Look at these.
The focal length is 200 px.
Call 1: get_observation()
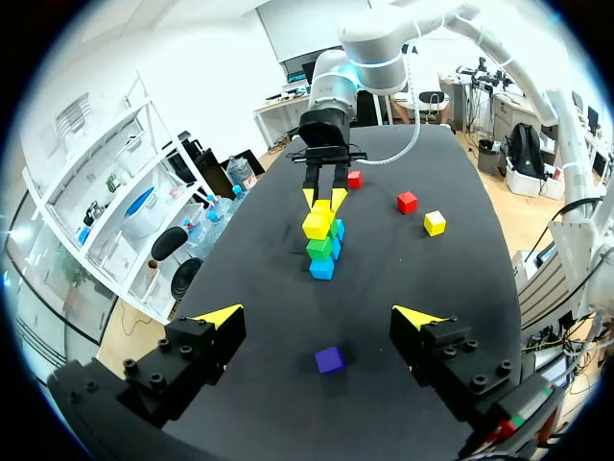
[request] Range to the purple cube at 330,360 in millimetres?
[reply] 222
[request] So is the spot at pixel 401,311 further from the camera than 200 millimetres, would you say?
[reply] no
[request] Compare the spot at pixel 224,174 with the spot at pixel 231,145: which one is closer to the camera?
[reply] spot at pixel 224,174
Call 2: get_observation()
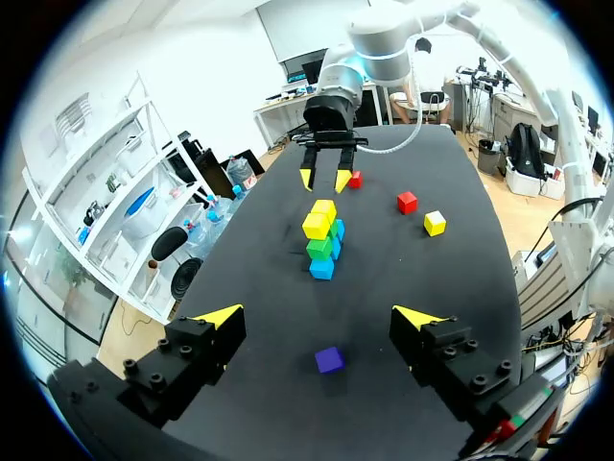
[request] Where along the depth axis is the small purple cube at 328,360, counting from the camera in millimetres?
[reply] 223
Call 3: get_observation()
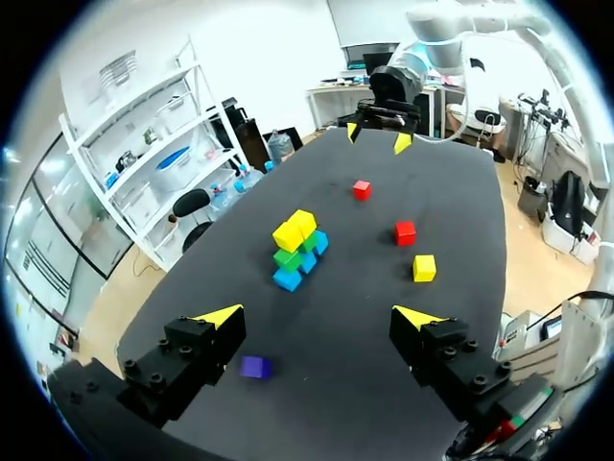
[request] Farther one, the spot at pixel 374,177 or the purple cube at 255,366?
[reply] spot at pixel 374,177
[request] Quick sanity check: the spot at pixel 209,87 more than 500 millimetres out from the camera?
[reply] yes
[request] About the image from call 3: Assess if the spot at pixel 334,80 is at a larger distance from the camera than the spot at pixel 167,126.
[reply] yes
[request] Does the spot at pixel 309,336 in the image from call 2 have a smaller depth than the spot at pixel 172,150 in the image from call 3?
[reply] yes
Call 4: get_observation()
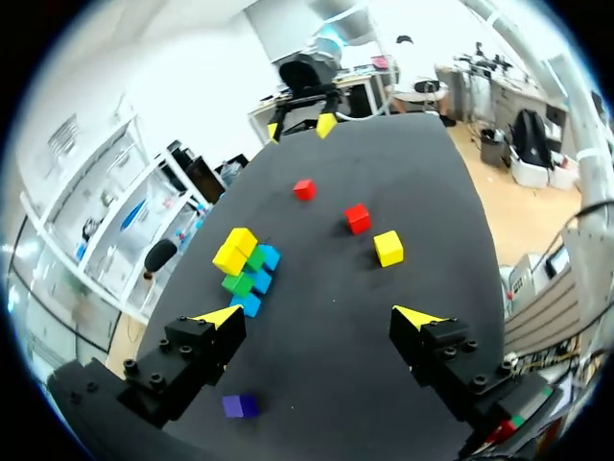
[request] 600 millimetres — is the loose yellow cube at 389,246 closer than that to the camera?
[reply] yes
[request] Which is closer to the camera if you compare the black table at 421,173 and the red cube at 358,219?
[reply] red cube
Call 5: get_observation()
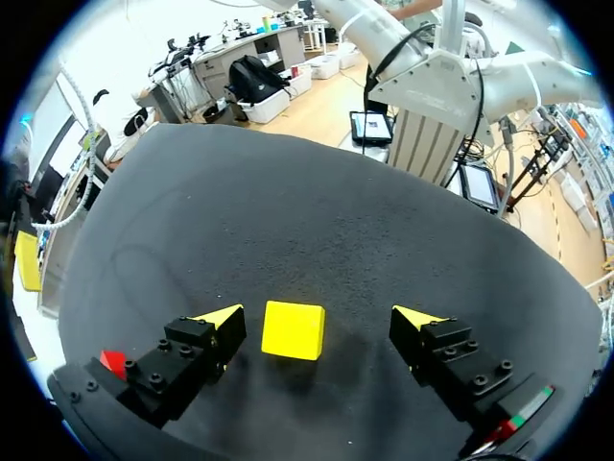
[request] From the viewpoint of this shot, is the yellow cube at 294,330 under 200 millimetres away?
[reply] yes
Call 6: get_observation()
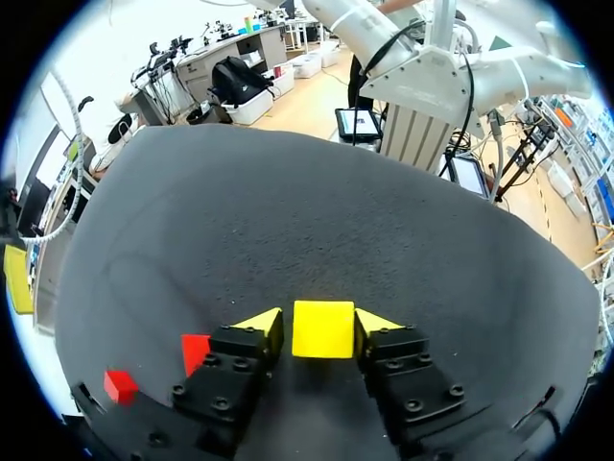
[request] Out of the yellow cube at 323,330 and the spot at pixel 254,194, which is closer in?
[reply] yellow cube at 323,330
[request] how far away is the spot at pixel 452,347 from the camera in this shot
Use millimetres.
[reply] 105
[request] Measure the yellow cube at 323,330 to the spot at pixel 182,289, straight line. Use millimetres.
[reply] 126
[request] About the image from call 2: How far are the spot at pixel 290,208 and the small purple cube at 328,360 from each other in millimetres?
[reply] 373
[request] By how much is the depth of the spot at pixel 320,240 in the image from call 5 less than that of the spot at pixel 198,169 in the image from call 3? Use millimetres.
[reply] 1181
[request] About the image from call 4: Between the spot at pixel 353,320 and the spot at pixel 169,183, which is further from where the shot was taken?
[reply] spot at pixel 169,183
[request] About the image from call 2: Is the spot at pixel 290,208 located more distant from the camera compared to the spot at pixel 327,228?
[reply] yes
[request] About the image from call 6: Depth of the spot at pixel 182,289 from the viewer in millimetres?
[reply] 139
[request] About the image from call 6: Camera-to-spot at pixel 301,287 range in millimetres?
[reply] 135
